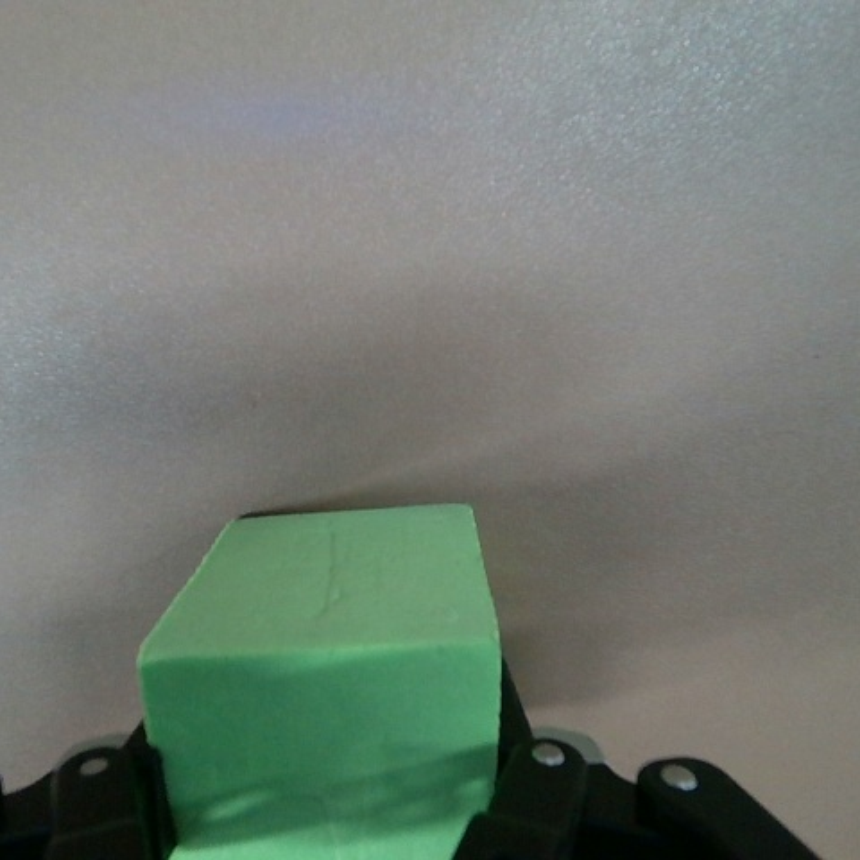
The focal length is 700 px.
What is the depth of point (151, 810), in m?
0.111
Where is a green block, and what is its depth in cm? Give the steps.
Location: (321, 667)
Opposite edges: (140, 682), (498, 682)
Apparent size = 498 - 140 = 358 px
Actual size ~ 5.8 cm
Distance = focal length * actual size / apparent size = 700 * 5.8 / 358 = 11.3 cm
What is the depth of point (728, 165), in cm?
14.0
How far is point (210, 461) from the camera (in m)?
0.165
